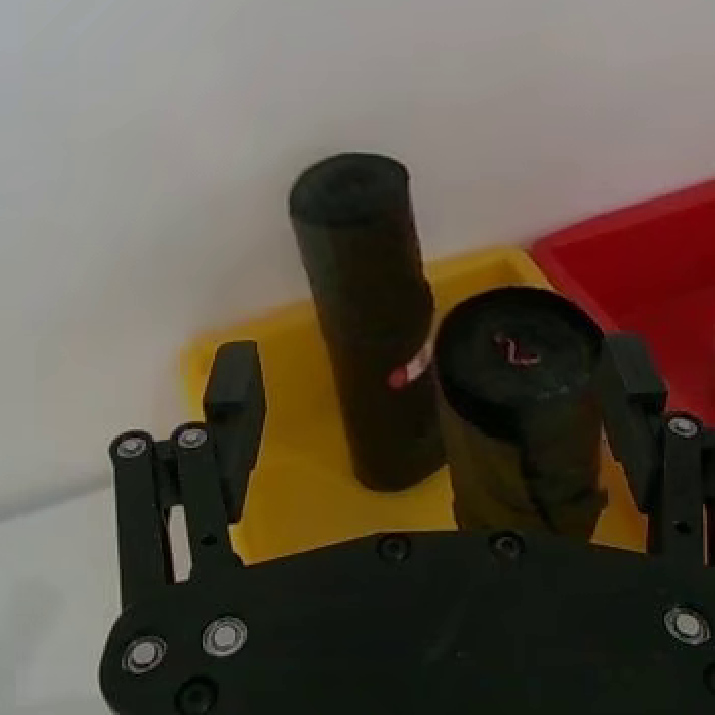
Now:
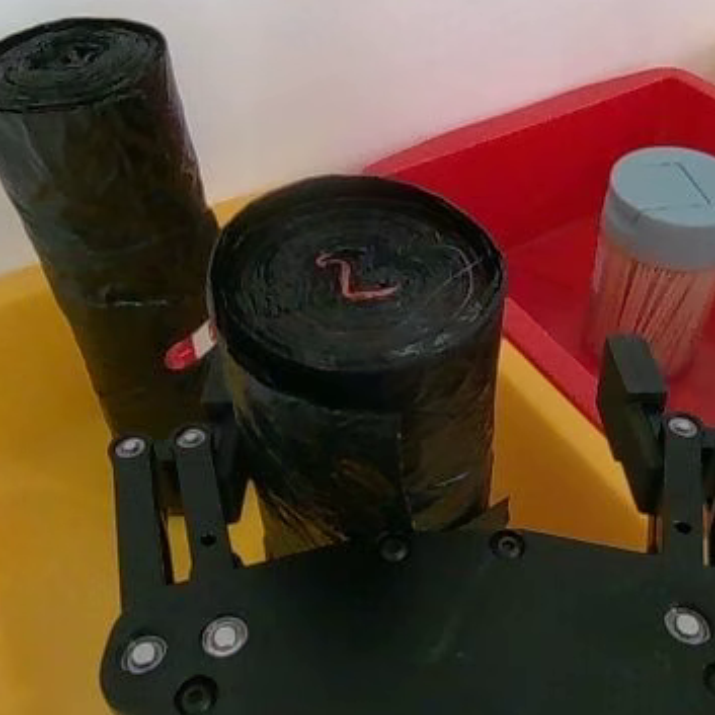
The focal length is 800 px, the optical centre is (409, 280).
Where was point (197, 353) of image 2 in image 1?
[409, 377]
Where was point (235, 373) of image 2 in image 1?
[457, 398]
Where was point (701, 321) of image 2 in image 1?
out of view
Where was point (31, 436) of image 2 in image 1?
[282, 427]
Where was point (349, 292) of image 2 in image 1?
[522, 358]
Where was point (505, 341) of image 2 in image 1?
hidden
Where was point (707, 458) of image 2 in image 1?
on the gripper
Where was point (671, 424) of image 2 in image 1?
on the gripper
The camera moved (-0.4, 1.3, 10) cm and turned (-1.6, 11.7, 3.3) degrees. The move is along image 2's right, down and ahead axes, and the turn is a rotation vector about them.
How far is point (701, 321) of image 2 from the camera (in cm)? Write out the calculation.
In image 1: out of view, so can't triangulate
Depth ≈ 31.6 cm
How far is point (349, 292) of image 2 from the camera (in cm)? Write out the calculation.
In image 1: (522, 358)
Lens distortion: small
With the camera's turn undone = (522, 358) rotated by (1.6, -11.7, -3.3) degrees = (361, 333)
Parallax in y = 333 - 292 = 41 px
Pixels from centre = 333 - 280 = 53 px
Depth = (focal length × move down - pixels from centre × move ahead) / parallax = (800 × 1.3 - 53 × 10) / 41 = (1040 - 530) / 41 = 510 / 41 = 12.4 cm
